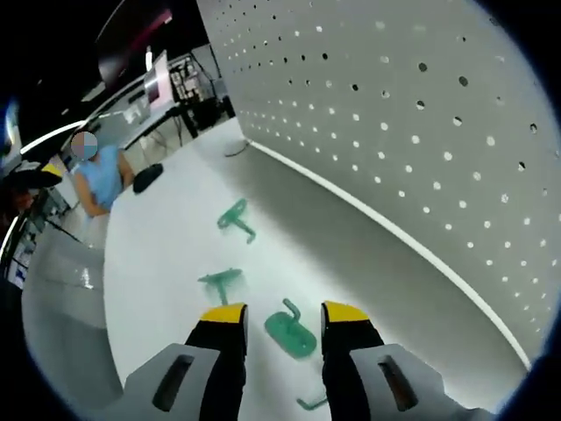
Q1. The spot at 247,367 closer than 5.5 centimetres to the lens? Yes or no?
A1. No.

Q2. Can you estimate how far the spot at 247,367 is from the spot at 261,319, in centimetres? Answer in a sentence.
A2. The spot at 247,367 lies at a distance from the spot at 261,319 of about 4.5 centimetres.

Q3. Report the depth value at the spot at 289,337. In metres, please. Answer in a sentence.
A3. Looking through the camera, the spot at 289,337 is about 0.124 metres away.

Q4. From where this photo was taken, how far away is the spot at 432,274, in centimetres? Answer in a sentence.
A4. Relative to the camera, the spot at 432,274 sits at a depth of 12.5 centimetres.

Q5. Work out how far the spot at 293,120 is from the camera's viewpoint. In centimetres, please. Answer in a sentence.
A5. Looking through the camera, the spot at 293,120 is about 19.4 centimetres away.

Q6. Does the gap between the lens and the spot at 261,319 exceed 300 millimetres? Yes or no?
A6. No.

